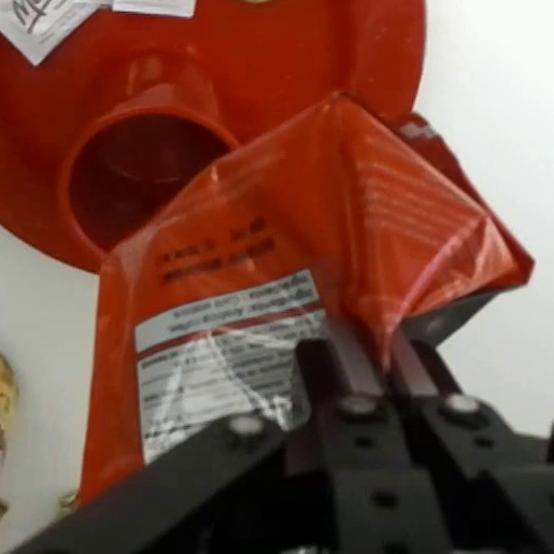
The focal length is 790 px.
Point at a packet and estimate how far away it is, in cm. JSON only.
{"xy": [32, 6], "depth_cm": 39.0}
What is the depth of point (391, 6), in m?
0.393
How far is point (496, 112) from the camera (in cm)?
43.5
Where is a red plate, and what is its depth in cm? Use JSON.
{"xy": [334, 37], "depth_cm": 40.7}
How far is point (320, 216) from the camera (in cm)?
17.3
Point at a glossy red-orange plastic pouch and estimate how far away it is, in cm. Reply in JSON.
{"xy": [334, 225], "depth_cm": 17.0}
